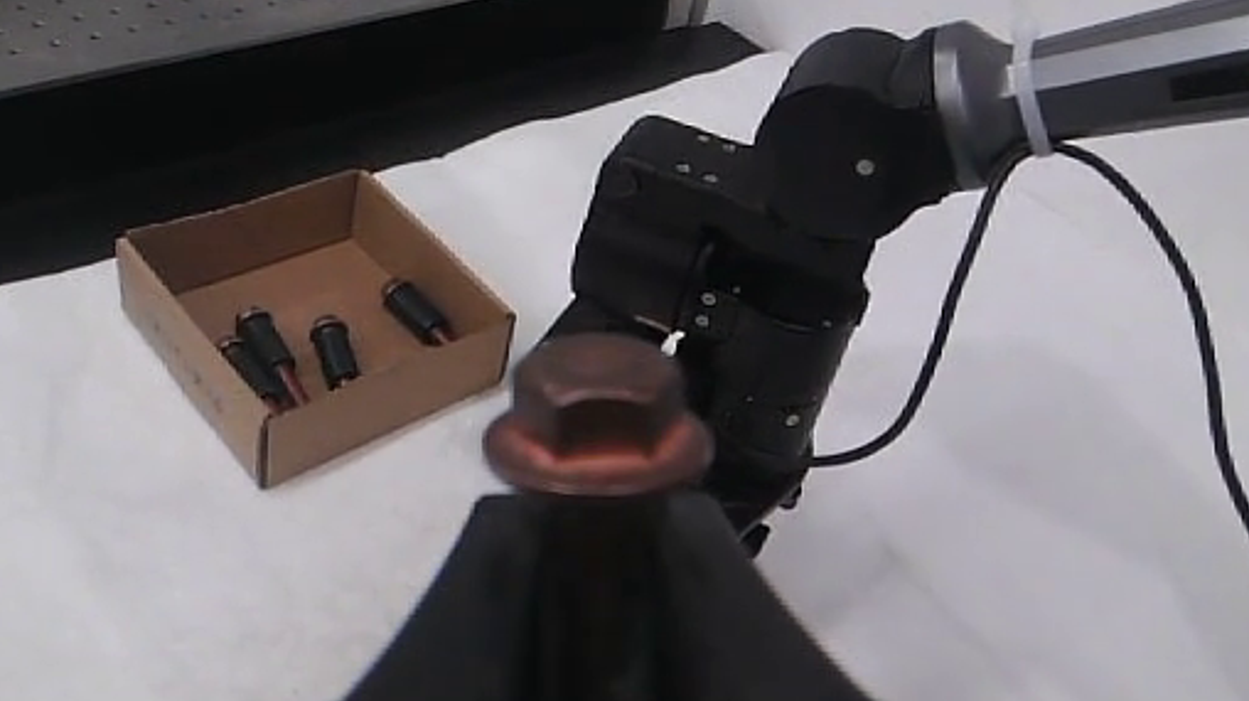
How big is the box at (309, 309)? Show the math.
Physical size ≈ 15.8 cm
Edge pixels: (170, 372), (443, 249)
Apparent size = √((443 - 170)² + (372 - 249)²) = 299 px
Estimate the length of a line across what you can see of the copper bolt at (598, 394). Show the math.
Physical size ≈ 1.4 cm
Edge pixels: (598, 335), (598, 495)
Apparent size = 495 - 335 = 160 px
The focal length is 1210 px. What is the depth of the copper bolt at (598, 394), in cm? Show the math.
Distance from the camera = focal length × physical size / apparent size = 1210 × 1.4 / 160 = 10.6 cm
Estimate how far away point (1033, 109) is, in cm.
40.1
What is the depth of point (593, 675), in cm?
10.6
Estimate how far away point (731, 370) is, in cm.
44.1
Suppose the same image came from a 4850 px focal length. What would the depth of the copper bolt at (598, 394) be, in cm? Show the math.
Distance from the camera = focal length × physical size / apparent size = 4850 × 1.4 / 160 = 42.4 cm
